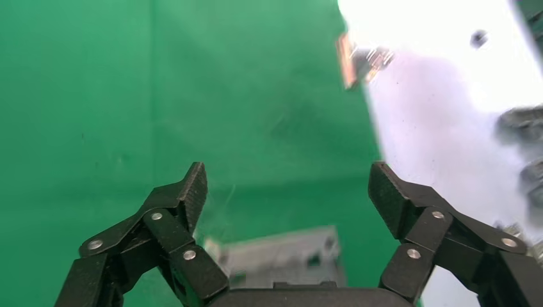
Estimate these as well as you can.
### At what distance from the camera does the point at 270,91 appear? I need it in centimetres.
About 31.7 cm

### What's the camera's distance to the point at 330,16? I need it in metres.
About 0.358 m

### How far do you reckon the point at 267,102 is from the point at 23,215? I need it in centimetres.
About 25.3 cm

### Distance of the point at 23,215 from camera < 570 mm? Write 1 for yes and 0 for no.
1

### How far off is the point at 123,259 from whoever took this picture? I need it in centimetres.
About 9.2 cm

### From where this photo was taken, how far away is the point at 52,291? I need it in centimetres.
About 23.3 cm

